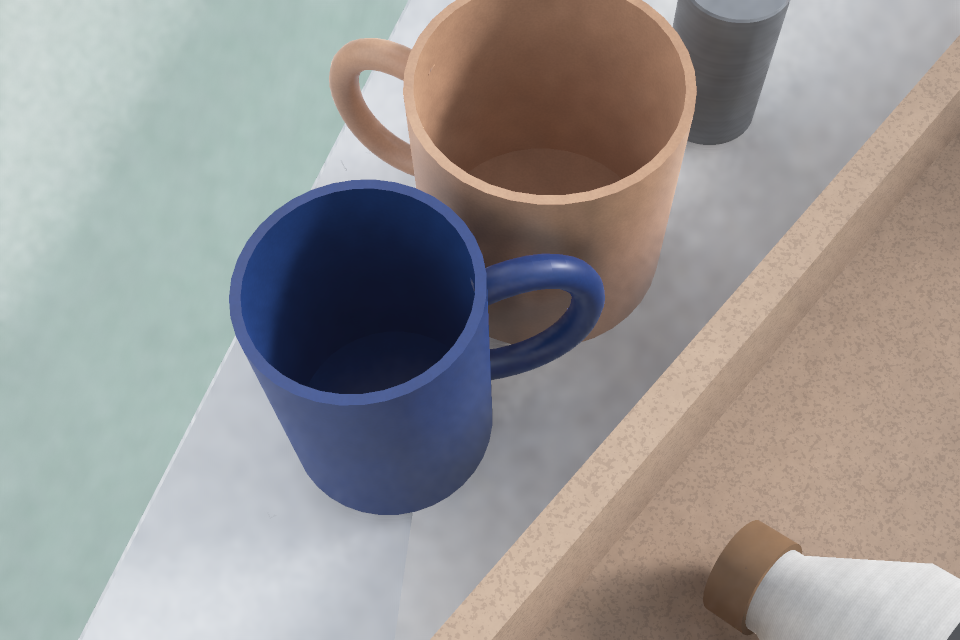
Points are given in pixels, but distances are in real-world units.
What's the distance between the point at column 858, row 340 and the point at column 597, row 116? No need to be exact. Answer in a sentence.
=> The point at column 858, row 340 and the point at column 597, row 116 are 0.12 meters apart.
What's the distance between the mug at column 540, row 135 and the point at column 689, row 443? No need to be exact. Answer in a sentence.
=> The mug at column 540, row 135 and the point at column 689, row 443 are 0.13 meters apart.
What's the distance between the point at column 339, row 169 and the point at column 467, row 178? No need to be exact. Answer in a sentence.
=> The point at column 339, row 169 and the point at column 467, row 178 are 0.12 meters apart.
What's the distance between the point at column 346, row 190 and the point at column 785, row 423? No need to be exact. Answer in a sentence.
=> The point at column 346, row 190 and the point at column 785, row 423 are 0.16 meters apart.
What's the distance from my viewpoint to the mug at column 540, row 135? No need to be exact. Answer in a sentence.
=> The camera is separated from the mug at column 540, row 135 by 0.39 meters.
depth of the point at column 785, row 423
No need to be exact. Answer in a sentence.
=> The picture puts the point at column 785, row 423 at a depth of 0.35 meters.
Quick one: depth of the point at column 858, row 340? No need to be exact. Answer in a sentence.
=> From the viewpoint of this photo, the point at column 858, row 340 is 0.36 meters away.
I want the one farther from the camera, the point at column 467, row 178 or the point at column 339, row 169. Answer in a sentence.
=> For the point at column 467, row 178 versus the point at column 339, row 169, the deeper object is the point at column 339, row 169.
